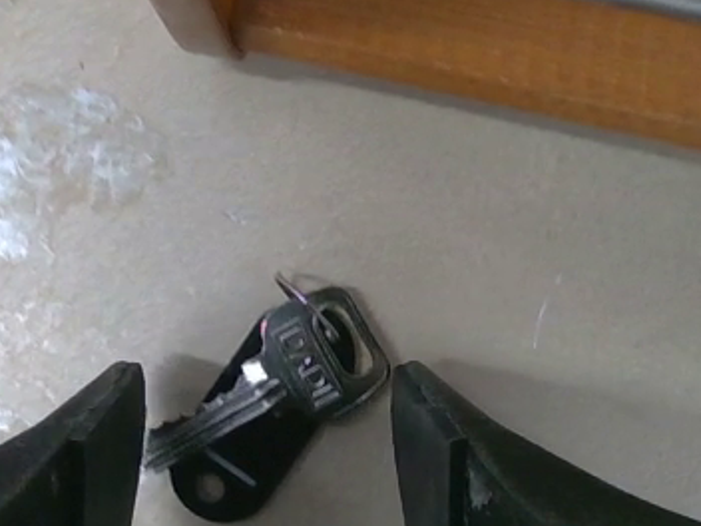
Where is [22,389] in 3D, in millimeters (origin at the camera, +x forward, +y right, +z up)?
(156, -68, -26)

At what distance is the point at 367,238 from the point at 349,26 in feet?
0.138

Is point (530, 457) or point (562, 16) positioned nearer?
point (530, 457)

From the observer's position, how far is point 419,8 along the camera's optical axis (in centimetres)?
13.8

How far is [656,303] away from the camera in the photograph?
15.9 centimetres

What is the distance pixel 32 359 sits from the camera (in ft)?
0.513

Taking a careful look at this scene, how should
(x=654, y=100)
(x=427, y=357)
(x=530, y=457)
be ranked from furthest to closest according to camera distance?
(x=427, y=357)
(x=654, y=100)
(x=530, y=457)

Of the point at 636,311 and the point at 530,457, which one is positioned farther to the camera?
the point at 636,311

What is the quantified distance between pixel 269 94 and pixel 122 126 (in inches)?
1.23

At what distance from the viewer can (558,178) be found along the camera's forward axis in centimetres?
16.0

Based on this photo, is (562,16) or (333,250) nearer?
(562,16)

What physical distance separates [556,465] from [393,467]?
6.4cm

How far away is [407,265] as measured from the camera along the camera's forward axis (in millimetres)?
158

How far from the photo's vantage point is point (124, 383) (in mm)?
126

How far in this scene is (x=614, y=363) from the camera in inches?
6.21

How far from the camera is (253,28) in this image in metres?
0.135

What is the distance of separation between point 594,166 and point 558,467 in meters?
0.081

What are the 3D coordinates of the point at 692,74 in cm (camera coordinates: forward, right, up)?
(13.7, 5.7, 3.1)

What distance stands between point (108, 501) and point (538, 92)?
95mm

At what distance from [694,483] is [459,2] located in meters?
0.101

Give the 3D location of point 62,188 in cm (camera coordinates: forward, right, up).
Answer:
(15.9, -6.0, 1.6)

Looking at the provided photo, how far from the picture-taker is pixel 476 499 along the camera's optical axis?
88mm

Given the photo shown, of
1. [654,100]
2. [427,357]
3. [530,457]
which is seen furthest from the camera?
[427,357]
